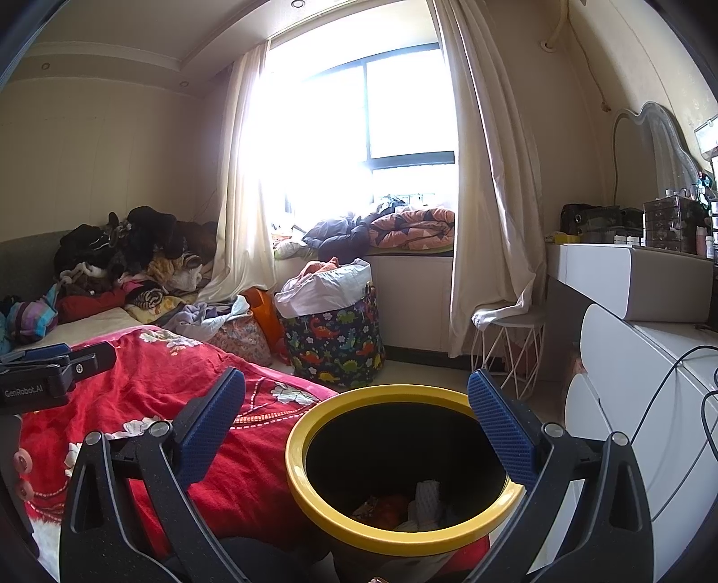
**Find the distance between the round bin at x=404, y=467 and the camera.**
approx. 37 centimeters

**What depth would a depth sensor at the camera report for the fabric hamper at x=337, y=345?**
approx. 127 centimeters

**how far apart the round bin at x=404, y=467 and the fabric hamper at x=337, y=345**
approx. 92 centimeters

